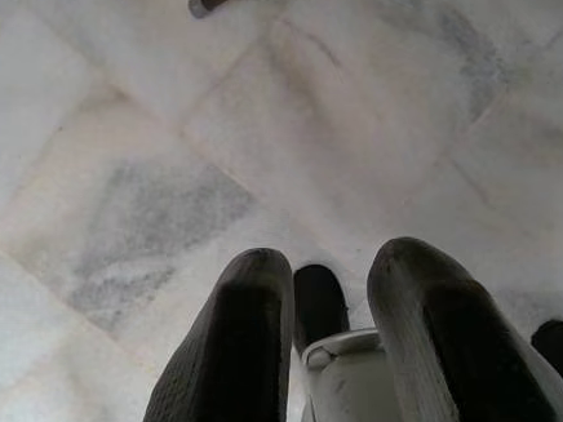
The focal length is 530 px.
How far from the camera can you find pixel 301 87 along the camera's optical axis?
0.675m

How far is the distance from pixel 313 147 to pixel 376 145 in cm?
8.1

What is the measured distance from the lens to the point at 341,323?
629 mm

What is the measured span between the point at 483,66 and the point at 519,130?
0.316 feet

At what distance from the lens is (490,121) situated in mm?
670

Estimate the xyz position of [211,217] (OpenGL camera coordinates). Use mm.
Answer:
(-89, -8, -661)

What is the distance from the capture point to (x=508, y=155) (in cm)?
66.5

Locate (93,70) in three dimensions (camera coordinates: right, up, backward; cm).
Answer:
(-24.4, 18.2, -68.5)

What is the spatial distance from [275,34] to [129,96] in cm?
20.5

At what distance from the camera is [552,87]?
0.673m

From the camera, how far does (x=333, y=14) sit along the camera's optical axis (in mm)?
684

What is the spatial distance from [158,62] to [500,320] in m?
0.671

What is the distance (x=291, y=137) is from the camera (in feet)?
2.196

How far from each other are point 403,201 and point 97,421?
1.547ft

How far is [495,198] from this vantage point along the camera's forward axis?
0.660 metres

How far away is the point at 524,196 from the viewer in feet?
2.164

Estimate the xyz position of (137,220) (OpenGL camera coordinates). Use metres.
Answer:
(-0.183, -0.012, -0.664)

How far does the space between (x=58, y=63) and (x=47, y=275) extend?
0.274 m
